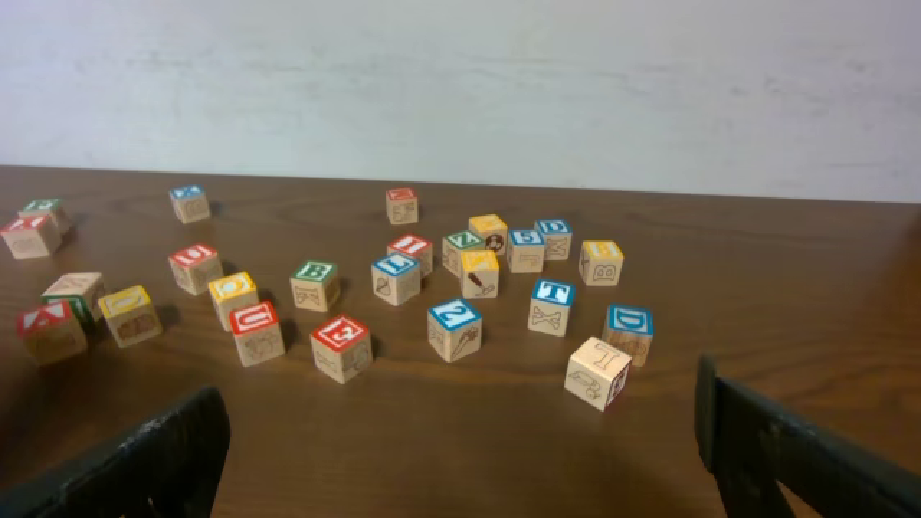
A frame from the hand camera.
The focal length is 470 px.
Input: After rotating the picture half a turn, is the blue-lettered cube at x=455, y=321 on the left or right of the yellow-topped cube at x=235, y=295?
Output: left
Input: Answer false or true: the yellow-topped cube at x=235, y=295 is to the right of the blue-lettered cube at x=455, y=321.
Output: false
